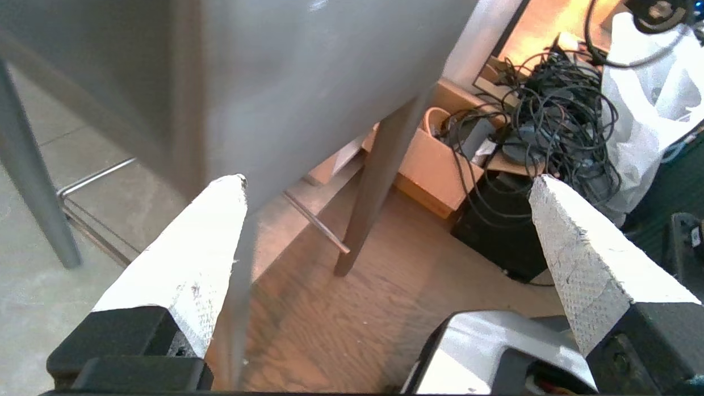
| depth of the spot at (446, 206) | 96.6 cm |
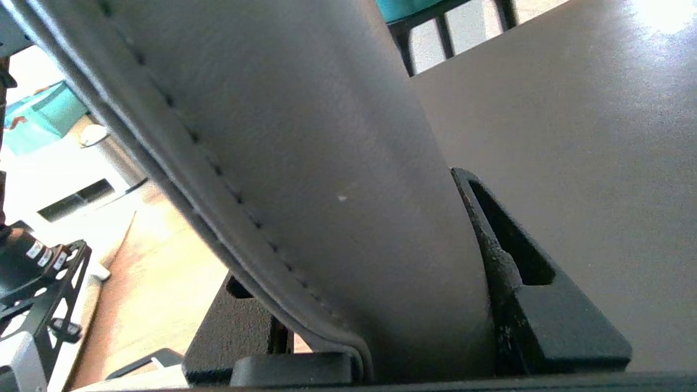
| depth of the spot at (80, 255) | 63.6 cm |
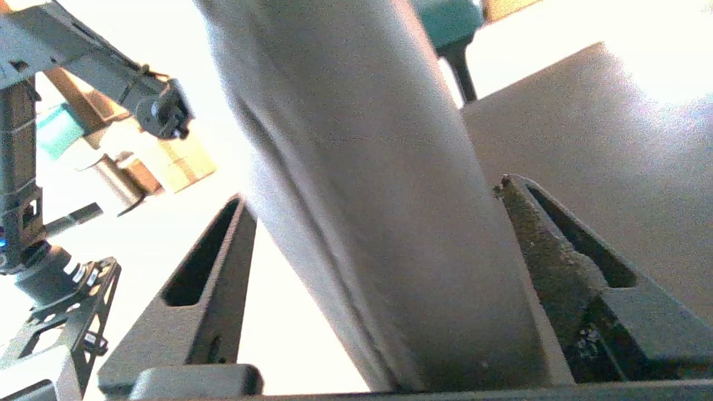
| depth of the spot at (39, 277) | 58.1 cm |
